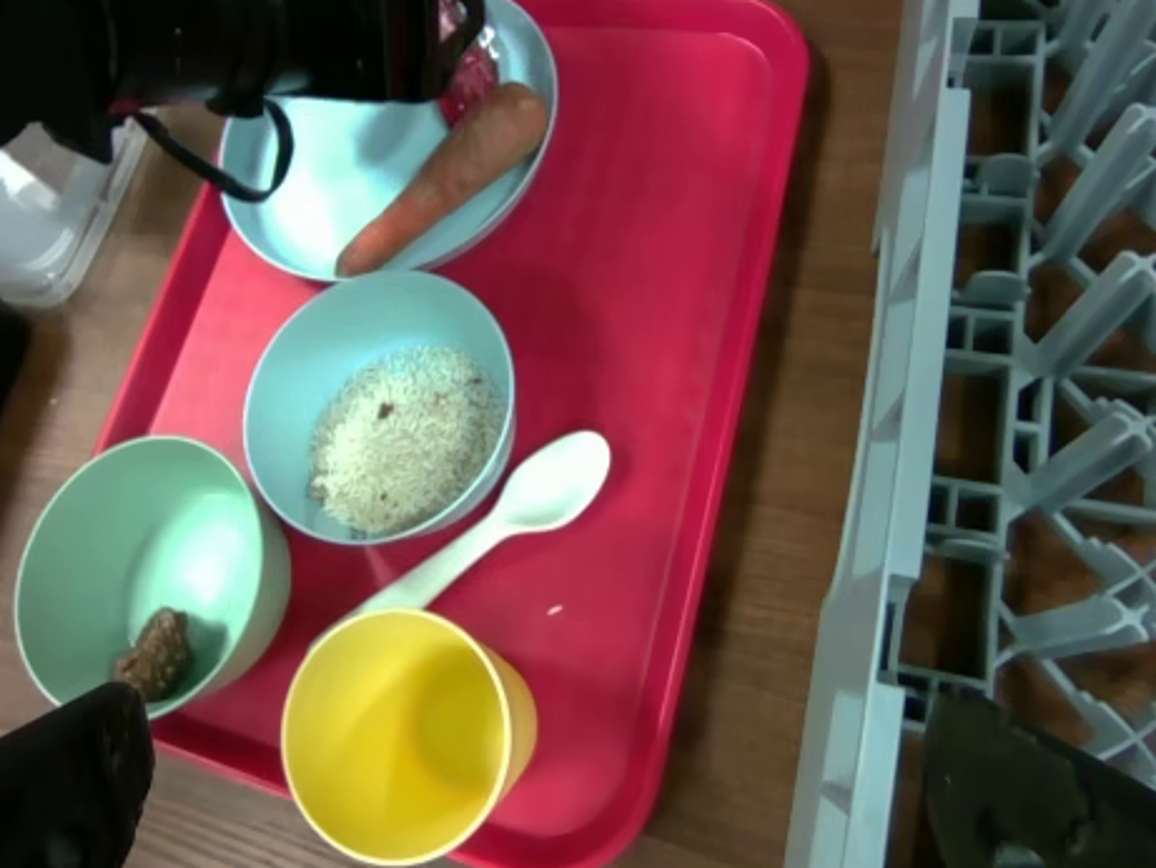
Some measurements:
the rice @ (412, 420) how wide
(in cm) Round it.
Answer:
Around 9 cm
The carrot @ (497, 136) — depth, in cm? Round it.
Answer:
Around 38 cm
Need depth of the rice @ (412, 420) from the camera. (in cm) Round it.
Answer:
Around 36 cm
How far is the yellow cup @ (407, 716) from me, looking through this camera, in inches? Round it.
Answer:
Around 13 in
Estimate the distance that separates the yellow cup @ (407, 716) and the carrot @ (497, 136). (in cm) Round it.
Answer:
Around 26 cm
